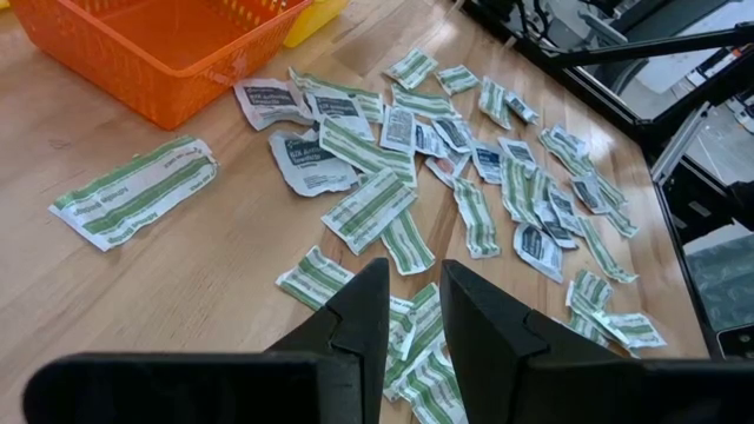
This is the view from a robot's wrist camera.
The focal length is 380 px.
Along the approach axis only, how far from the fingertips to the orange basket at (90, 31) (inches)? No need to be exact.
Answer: 4
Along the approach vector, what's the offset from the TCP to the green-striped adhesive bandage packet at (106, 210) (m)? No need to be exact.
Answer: 0.08
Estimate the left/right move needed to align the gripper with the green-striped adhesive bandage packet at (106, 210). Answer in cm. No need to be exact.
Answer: left 15
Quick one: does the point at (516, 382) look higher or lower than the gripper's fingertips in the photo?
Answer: lower
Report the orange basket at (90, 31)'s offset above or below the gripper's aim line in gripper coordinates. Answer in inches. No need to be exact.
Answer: up 3
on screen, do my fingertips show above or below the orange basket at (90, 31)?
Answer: below
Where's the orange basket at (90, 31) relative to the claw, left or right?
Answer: left
